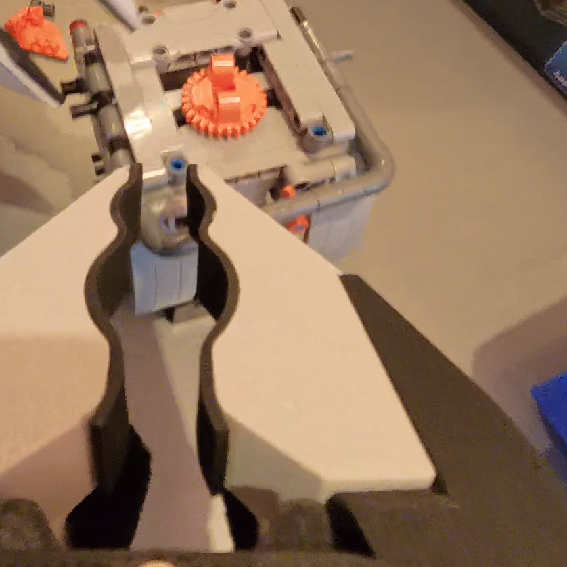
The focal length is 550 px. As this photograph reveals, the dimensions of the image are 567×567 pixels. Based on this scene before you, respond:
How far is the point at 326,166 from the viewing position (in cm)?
18.2

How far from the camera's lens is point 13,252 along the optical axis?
0.295 ft

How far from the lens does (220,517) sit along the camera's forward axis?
0.762 ft

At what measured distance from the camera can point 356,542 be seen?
6.7 centimetres

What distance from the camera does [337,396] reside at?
0.079 m

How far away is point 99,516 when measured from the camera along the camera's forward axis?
219mm

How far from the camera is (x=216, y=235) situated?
0.340 ft
